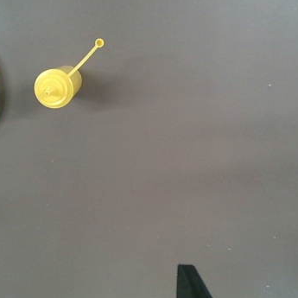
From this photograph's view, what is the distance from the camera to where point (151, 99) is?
21.75 inches

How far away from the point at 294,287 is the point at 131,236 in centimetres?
34.0

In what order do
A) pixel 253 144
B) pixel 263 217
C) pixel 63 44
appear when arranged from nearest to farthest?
pixel 63 44 → pixel 253 144 → pixel 263 217

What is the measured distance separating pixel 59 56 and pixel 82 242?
1.097 ft

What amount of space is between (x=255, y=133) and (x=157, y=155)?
0.169 metres

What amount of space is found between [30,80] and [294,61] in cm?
42.6

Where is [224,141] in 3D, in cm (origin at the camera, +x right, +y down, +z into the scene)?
(12.5, -1.3, 59.0)

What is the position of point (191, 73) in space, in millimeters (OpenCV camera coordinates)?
(66, -121, 550)

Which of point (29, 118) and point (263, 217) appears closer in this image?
point (29, 118)

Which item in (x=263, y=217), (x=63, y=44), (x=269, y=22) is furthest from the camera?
(x=263, y=217)

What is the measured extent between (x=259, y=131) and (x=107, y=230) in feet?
1.044

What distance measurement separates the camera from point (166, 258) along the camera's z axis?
0.641 m

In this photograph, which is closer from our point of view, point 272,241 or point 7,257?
point 7,257

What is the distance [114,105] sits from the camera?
547 millimetres

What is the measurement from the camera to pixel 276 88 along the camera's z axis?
1.891 feet

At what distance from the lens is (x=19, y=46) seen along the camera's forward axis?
19.87 inches

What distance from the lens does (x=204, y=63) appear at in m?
0.549

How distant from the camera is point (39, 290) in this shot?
628 millimetres

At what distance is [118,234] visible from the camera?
61.5 centimetres

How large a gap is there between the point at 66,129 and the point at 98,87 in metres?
0.088

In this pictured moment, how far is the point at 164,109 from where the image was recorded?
56.0 cm

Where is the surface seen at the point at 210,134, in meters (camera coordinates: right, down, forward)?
(0.101, -0.025, 0.583)

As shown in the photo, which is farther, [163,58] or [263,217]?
[263,217]
